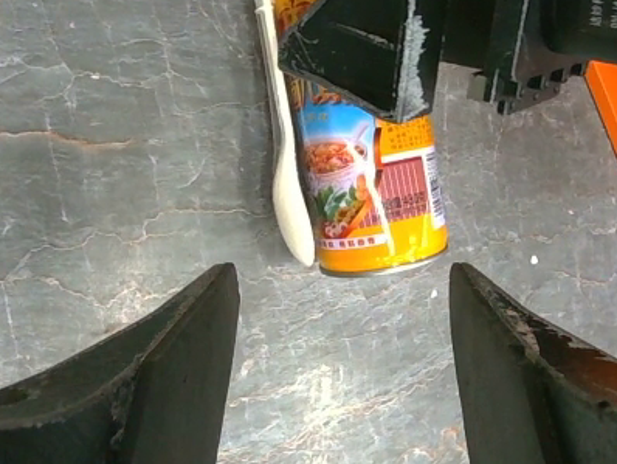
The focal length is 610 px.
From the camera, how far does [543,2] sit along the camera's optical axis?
0.183m

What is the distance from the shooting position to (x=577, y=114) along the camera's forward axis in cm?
43.8

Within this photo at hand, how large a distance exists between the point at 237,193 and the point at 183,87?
55 millimetres

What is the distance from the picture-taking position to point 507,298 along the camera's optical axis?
11.8 cm

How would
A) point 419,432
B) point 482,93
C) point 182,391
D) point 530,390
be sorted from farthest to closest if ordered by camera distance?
point 419,432, point 482,93, point 182,391, point 530,390

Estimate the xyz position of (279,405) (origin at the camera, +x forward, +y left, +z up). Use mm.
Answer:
(308, 14, -86)

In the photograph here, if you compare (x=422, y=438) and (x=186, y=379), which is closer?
(x=186, y=379)

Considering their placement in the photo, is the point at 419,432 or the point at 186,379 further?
the point at 419,432

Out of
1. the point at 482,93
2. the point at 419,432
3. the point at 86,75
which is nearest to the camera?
the point at 482,93

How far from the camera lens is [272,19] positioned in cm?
26.9

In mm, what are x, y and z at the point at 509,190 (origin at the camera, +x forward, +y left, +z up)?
(397, -135, 28)

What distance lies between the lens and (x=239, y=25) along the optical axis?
28.9cm

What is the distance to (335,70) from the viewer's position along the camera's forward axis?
0.738 feet

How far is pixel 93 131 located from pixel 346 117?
0.346ft

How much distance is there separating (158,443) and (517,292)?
0.352 meters

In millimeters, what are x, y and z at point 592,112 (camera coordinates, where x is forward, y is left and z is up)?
(449, -220, 92)

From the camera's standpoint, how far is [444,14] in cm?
18.8

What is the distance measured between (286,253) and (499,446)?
21.5 centimetres

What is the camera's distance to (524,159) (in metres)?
0.405

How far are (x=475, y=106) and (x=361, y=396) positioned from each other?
0.628ft

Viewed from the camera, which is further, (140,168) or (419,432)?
(419,432)

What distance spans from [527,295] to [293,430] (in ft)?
0.640

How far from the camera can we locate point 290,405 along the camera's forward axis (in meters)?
0.312
